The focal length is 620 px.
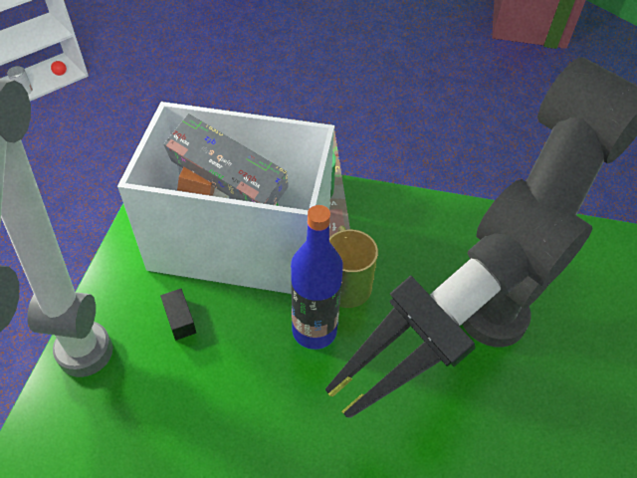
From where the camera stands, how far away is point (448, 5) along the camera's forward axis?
3329mm

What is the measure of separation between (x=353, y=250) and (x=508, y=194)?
0.42 metres

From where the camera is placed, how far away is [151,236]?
1019mm

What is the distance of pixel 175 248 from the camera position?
103.4 cm

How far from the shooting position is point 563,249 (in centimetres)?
65.4

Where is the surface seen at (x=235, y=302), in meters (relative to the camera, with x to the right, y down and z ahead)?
(-0.144, 0.110, 1.071)

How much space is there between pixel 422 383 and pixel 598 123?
19.45 inches

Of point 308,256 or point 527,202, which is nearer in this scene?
point 527,202

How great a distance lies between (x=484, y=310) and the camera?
101.2cm

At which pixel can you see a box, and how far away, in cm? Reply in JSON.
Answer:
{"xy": [178, 314], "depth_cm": 101.1}

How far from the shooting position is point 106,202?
2407 millimetres

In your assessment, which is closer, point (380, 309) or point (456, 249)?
point (380, 309)

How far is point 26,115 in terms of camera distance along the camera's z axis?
0.68 meters

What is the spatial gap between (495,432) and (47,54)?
9.332ft

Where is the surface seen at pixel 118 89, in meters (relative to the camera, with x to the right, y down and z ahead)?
(-0.918, -0.689, 2.833)

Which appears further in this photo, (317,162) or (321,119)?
(321,119)

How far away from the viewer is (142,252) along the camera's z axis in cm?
106.1

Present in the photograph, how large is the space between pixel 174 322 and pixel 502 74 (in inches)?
96.28
